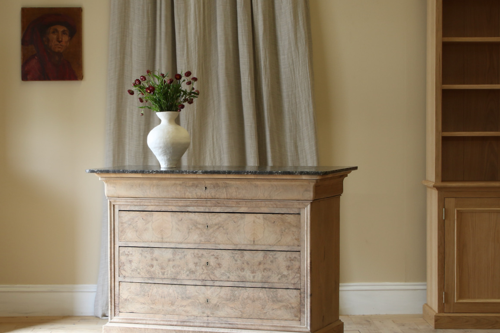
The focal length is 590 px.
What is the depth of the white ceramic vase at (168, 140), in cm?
291.0
